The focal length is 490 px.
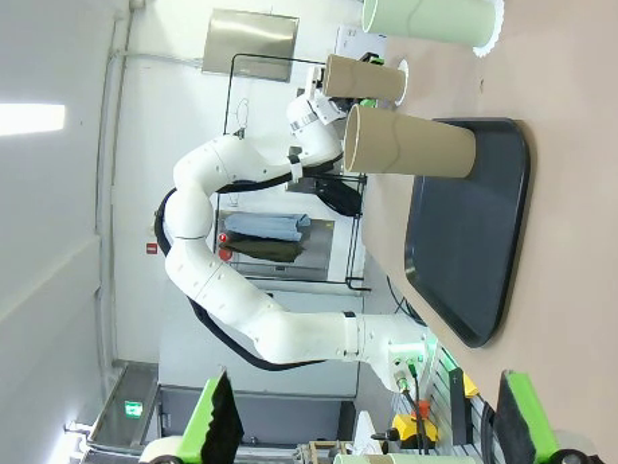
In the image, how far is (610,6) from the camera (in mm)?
324

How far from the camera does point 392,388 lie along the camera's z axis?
3.465 ft

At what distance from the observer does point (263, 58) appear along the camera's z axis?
4126mm

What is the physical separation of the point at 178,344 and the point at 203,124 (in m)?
2.076

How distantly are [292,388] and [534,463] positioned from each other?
4833mm

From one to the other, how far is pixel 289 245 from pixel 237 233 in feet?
1.518

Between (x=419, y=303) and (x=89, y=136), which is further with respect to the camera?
(x=89, y=136)

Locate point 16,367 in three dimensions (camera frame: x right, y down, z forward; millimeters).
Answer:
(-1882, 831, 2644)

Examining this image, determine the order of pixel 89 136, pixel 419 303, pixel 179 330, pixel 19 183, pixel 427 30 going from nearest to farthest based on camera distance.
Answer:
pixel 427 30 → pixel 419 303 → pixel 19 183 → pixel 89 136 → pixel 179 330

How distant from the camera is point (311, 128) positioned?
1167 millimetres

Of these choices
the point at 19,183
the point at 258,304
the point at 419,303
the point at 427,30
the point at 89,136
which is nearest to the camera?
the point at 427,30

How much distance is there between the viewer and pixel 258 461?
368.4 centimetres

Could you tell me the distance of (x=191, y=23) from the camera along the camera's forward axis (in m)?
4.045

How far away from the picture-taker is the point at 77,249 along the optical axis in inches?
145.02

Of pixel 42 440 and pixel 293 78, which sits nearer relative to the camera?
pixel 42 440

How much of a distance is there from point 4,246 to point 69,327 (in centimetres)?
128.2

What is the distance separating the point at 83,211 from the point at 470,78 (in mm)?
3784

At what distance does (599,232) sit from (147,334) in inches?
183.18

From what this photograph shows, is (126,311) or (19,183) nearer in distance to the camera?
(19,183)

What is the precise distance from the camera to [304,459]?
3.559m

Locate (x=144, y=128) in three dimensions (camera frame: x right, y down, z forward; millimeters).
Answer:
(-1489, -926, 4165)

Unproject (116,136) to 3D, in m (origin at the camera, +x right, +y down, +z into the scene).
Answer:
(-1.760, -0.864, 4.153)

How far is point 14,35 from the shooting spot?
229.7cm
